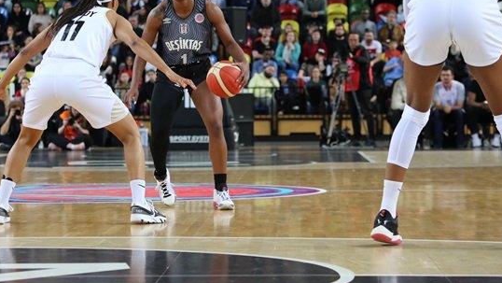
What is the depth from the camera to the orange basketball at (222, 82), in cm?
782.0
